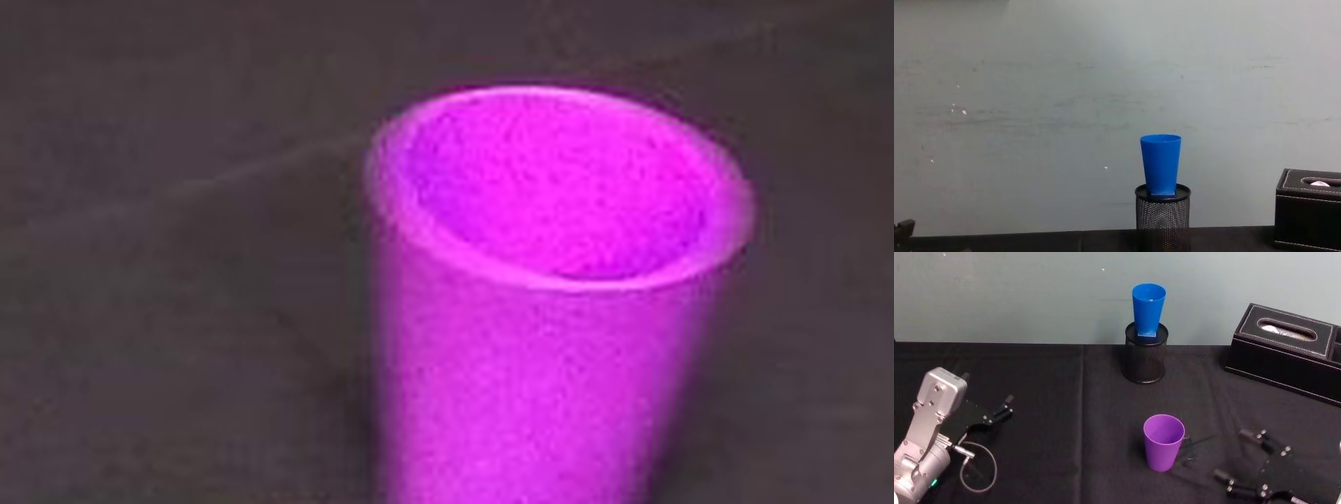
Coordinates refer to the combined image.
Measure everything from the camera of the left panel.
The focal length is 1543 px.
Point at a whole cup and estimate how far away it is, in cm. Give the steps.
Position in the image: (548, 329)
Edge pixels: (380, 343), (700, 343)
Size in pixels = 700 − 380 = 320 px
Actual size ≈ 5.7 cm
Distance = focal length × actual size ÷ size in pixels = 1543 × 5.7 ÷ 320 = 27.5 cm
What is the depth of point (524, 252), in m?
0.313
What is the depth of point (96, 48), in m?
0.453
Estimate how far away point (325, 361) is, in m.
0.347
